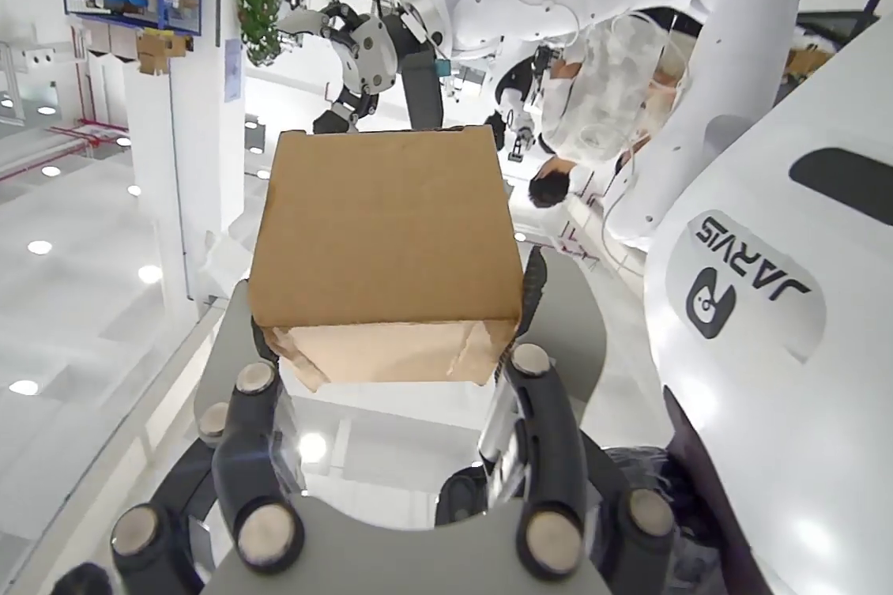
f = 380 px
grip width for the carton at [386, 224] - 73 mm
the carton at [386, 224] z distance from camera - 110 mm
